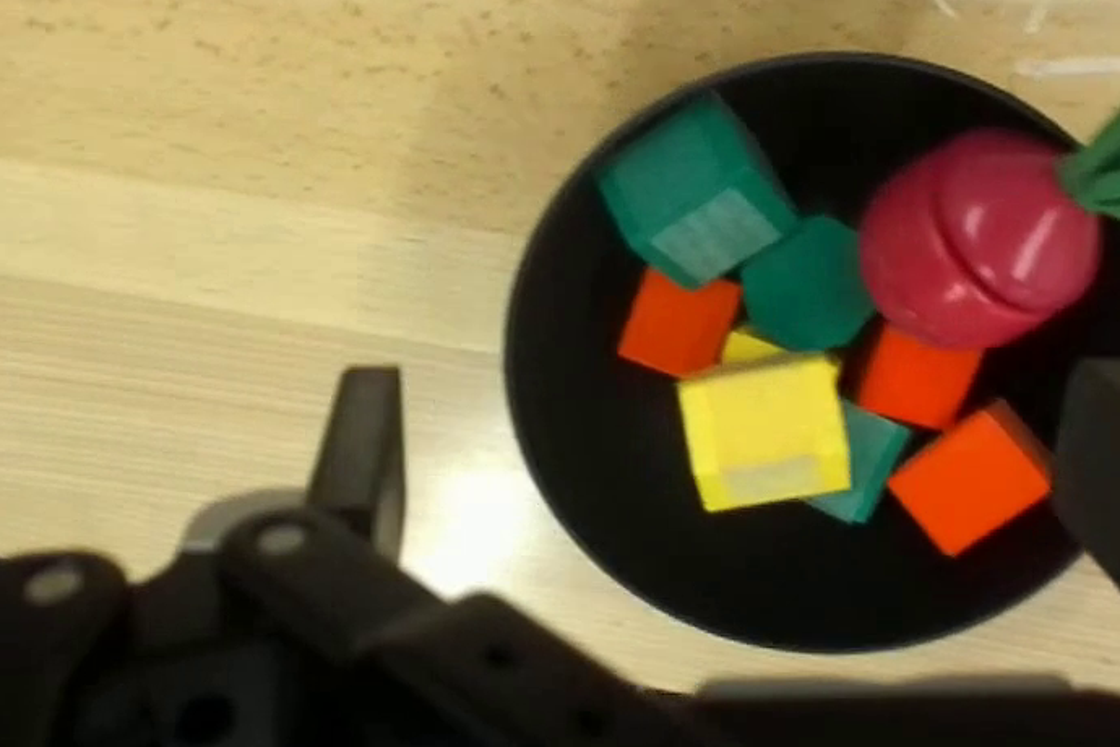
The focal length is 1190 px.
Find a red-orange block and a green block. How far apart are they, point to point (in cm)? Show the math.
Red-orange block: at (968, 484), depth ≈ 33.5 cm
Green block: at (693, 195), depth ≈ 29.5 cm
Offset across the image ≈ 11.2 cm
Depth offset = 33.5 - 29.5 = 4.0 cm
Total distance = sqrt(offset across the image^2 + depth offset^2) = sqrt(11.2^2 + 4.0^2) = 11.9 cm
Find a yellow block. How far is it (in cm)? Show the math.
Position in the image: (766, 436)
Opposite edges: (687, 442), (841, 419)
Size in the image = sqrt((841 - 687)^2 + (442 - 419)^2) = 156 px
True size ≈ 4.1 cm
Depth = focal length * true size / size in the image = 1190 * 4.1 / 156 = 31.3 cm
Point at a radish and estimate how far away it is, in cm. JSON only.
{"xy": [982, 220], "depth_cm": 27.7}
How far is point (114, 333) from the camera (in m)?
0.424
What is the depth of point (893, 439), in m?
0.343
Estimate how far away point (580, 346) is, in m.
0.356
